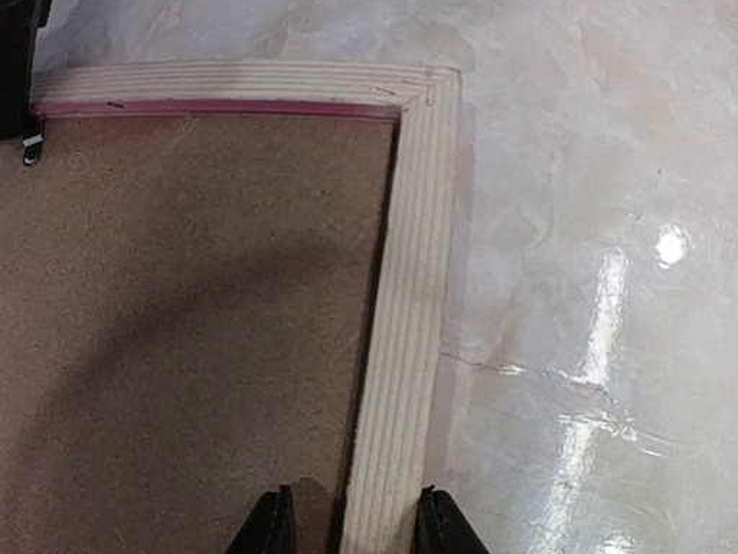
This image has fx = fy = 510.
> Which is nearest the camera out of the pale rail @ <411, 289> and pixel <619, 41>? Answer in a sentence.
Of the pale rail @ <411, 289> and pixel <619, 41>, the lower depth value goes to the pale rail @ <411, 289>.
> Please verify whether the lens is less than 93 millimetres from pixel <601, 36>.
No.
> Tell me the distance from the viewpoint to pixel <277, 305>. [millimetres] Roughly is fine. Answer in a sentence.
Relative to the camera, pixel <277, 305> sits at a depth of 118 millimetres.
